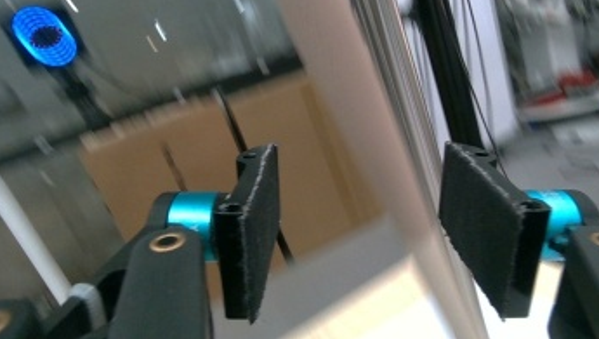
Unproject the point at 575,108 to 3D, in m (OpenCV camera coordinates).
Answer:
(1.760, -0.387, 2.268)

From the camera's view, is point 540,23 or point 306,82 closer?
point 306,82

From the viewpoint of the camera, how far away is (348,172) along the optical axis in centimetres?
198.2

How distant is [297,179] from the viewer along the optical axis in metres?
1.914

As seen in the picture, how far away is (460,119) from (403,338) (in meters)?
1.006

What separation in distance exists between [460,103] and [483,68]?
111.9 cm

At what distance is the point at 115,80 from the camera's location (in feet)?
7.601

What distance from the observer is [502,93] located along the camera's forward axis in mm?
2253

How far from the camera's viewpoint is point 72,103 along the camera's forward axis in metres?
0.950

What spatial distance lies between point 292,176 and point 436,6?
1036 millimetres

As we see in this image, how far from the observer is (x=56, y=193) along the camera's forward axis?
2315mm

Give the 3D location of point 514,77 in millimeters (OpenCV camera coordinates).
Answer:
(1591, -679, 2657)

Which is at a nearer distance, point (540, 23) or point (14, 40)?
point (14, 40)

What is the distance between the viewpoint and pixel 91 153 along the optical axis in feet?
5.382

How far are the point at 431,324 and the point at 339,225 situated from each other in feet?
5.185

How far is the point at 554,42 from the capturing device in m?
2.439
